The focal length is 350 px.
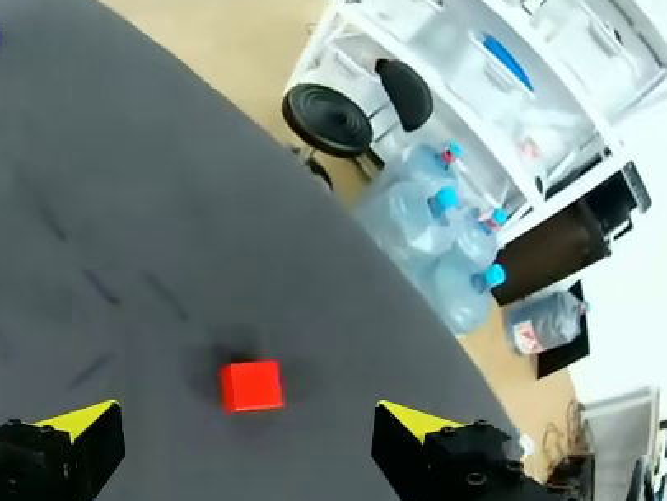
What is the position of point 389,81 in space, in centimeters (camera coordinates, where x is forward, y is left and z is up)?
(100.6, -19.7, 53.1)

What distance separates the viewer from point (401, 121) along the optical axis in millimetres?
1008

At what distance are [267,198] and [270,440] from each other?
198 mm

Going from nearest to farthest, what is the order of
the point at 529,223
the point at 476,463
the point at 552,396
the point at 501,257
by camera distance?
the point at 476,463 < the point at 529,223 < the point at 501,257 < the point at 552,396

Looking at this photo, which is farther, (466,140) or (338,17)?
(466,140)

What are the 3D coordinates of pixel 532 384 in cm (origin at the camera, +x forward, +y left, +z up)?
(158.0, -112.8, -67.5)

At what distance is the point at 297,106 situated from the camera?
3.302 ft

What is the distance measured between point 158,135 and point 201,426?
24.6 cm

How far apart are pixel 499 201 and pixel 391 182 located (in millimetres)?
493

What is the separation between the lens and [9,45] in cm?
23.0

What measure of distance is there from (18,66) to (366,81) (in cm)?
125.4

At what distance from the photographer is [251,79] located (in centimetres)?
151.8

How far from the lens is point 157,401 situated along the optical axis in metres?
0.186

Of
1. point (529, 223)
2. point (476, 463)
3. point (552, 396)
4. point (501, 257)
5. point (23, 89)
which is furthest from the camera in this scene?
point (552, 396)

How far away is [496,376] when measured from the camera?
1.442m

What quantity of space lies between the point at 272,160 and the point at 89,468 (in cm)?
30.1

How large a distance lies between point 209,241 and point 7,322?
0.166 m

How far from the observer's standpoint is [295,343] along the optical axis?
9.96 inches

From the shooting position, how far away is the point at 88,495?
5.3 cm

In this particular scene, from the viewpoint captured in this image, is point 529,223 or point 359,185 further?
point 359,185

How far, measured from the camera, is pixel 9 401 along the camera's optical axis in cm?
13.2

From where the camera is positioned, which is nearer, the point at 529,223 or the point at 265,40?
the point at 529,223

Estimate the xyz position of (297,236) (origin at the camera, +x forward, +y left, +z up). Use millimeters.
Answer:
(297, 31, 12)
